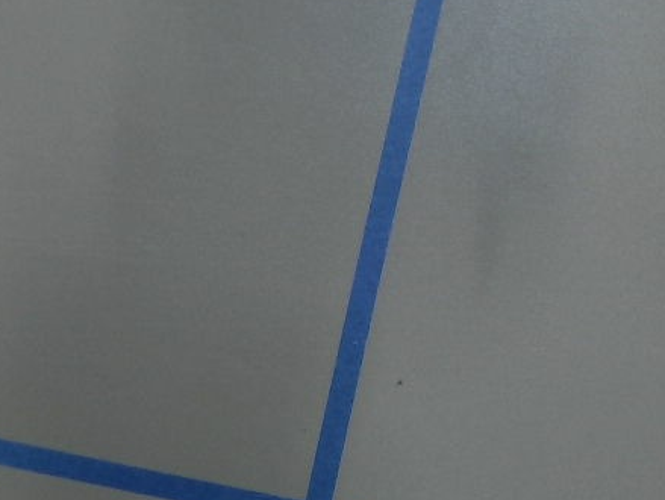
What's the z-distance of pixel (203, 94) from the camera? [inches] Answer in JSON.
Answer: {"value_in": 10.8}
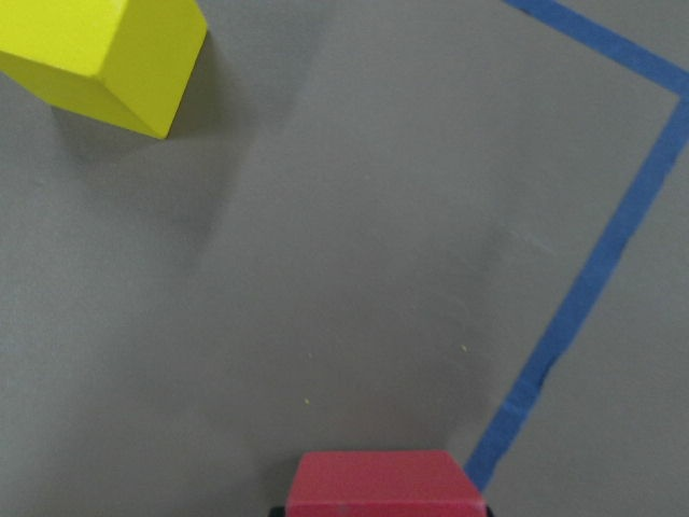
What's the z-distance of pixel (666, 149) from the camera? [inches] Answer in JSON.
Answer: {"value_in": 7.2}
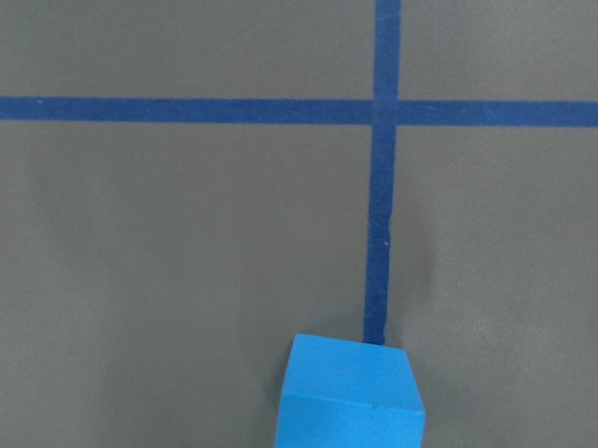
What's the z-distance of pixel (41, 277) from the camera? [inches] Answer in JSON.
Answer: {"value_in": 8.2}
